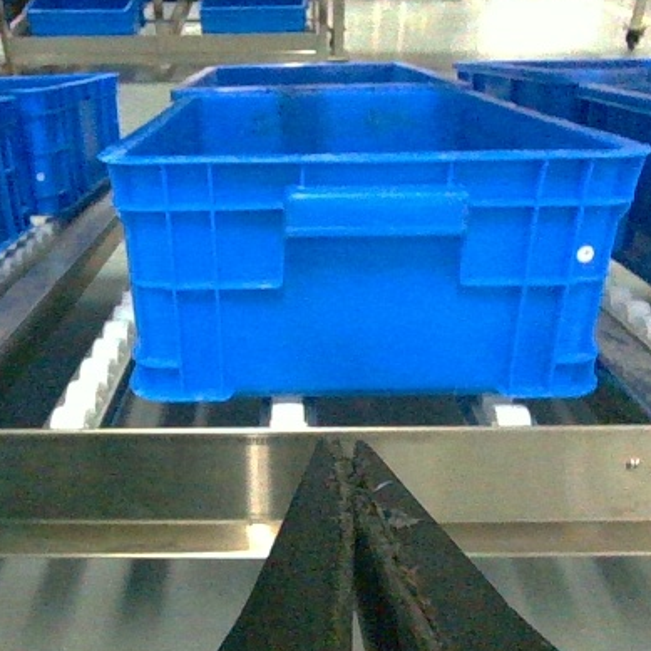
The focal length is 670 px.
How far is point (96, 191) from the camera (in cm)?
102.8
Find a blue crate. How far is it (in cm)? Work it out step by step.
Position in the image: (387, 238)
Opposite edges: (127, 245), (612, 239)
Size in pixels = √((612 - 127)² + (245 - 239)²) = 485 px
Real size ≈ 29.0 cm
Distance from the camera = focal length · real size / size in pixels = 670 · 29.0 / 485 = 40.1 cm
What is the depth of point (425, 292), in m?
0.41
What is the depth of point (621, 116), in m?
0.69
